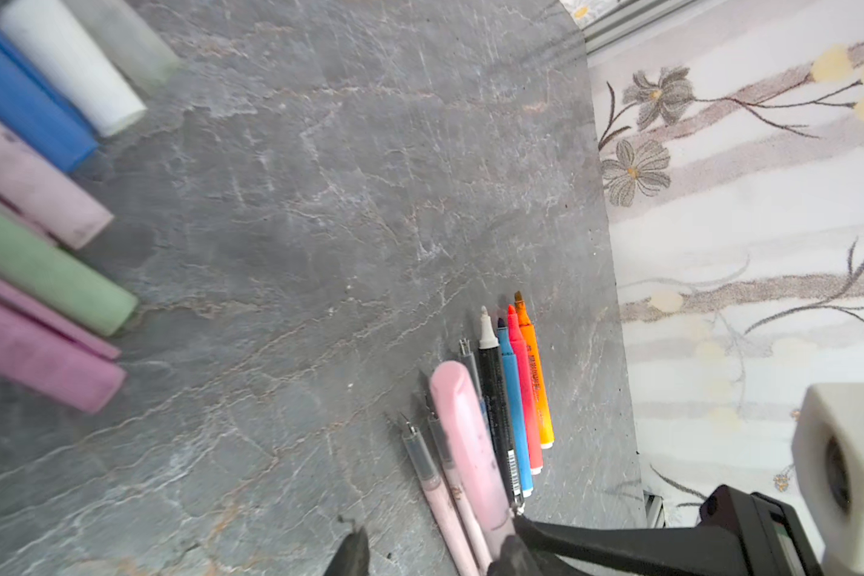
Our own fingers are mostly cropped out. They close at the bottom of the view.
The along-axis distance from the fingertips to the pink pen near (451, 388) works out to 108 millimetres.
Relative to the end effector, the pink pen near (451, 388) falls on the right.
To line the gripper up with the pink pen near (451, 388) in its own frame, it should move 11 millimetres right and 35 millimetres down.
